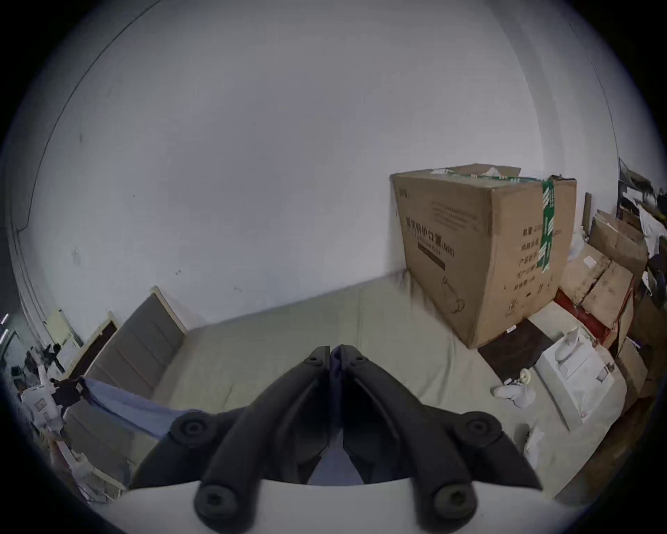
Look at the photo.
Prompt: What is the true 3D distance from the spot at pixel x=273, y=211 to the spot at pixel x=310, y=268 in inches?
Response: Roughly 13.1 in.

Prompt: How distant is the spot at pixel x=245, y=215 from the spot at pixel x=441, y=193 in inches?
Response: roughly 31.7 in

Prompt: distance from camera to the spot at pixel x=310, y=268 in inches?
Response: Looks like 39.0 in.

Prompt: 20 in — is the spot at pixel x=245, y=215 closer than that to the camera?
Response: No

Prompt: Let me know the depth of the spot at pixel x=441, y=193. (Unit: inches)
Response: Approximately 19.3 in.

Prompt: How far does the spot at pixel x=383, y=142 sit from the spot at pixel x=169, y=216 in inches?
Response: That's roughly 44.4 in.

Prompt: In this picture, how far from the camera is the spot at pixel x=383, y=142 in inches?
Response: I'd say 29.5 in.

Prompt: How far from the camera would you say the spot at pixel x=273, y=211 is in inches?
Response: About 33.5 in from the camera.

